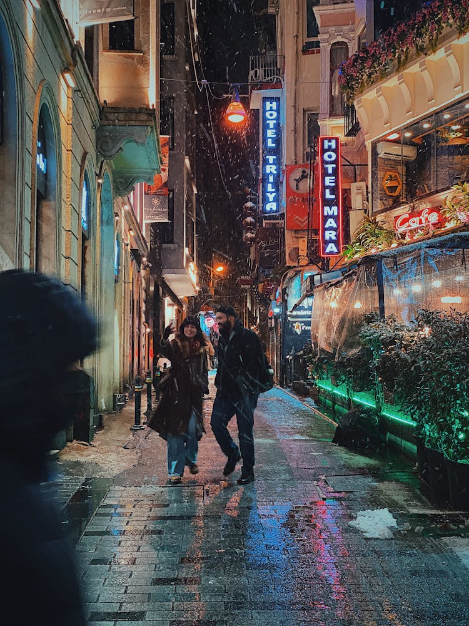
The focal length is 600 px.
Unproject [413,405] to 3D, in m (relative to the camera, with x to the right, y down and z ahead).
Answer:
(1.95, 1.02, 6.59)

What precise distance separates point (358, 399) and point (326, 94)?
15.5m

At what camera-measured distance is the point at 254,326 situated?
6525 centimetres

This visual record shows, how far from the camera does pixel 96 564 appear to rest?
462 cm

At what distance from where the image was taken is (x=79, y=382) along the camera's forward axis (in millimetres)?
1658

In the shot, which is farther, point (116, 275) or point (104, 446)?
point (116, 275)

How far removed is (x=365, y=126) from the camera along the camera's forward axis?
55.3 feet

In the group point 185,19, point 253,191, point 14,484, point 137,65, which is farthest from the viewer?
point 253,191

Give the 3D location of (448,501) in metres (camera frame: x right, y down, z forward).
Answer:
(2.22, 1.95, 6.25)

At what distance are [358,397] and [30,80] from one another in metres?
8.34

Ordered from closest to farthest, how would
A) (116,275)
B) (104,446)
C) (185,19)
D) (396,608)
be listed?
1. (396,608)
2. (104,446)
3. (116,275)
4. (185,19)

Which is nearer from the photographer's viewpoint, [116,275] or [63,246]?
[63,246]

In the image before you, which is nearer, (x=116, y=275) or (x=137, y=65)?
(x=137, y=65)

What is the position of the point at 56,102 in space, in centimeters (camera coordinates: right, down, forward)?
(-276, -326, 934)

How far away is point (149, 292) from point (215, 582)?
69.9ft

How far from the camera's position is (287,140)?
31.3 m

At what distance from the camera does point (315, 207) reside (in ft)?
89.7

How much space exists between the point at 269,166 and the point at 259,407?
57.2 feet

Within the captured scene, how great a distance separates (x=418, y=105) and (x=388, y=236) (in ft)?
10.8

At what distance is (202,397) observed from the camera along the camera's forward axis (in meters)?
7.57

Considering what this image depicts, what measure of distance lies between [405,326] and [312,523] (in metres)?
3.73

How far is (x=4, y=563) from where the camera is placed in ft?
4.49

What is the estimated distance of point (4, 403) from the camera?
1.45m
